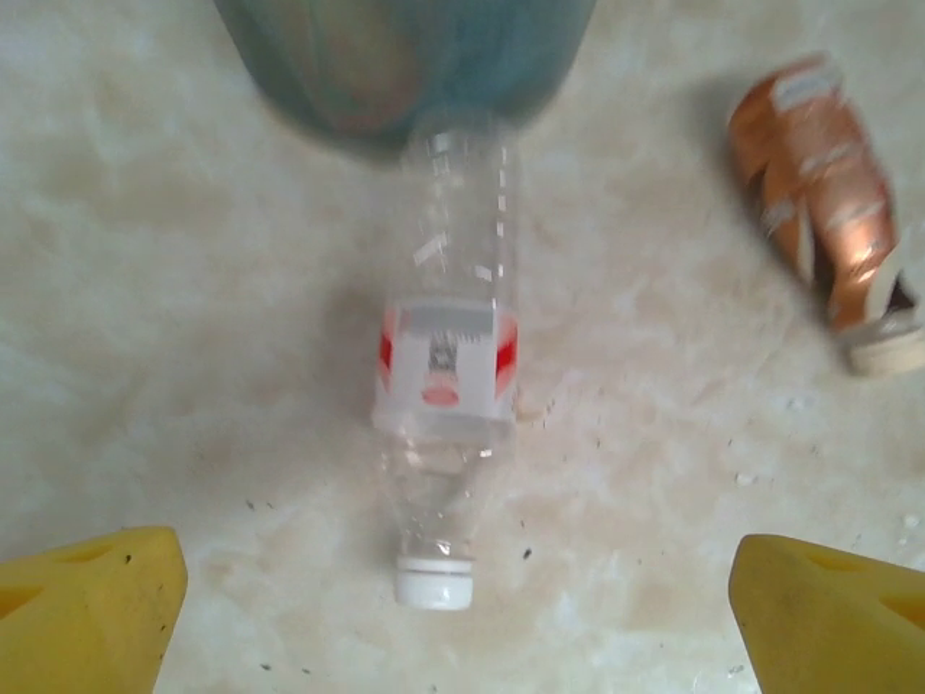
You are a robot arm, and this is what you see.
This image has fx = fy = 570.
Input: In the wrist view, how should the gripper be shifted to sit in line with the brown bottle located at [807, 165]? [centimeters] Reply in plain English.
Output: The sideways and vertical offset from the gripper's axis to the brown bottle located at [807, 165] is 17.3cm right and 3.3cm up.
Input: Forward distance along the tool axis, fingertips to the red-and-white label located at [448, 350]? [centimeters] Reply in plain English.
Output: To be level with the red-and-white label located at [448, 350], the gripper must still advance 14.0cm.
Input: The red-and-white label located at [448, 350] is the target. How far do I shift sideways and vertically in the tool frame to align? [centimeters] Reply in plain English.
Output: Aligning the claw with the red-and-white label located at [448, 350] in gripper coordinates takes 0.4cm left and 3.0cm down.
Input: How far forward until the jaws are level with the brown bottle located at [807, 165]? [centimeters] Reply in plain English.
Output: Along the tool axis, the brown bottle located at [807, 165] sits beyond the tool tip by 22.2cm.
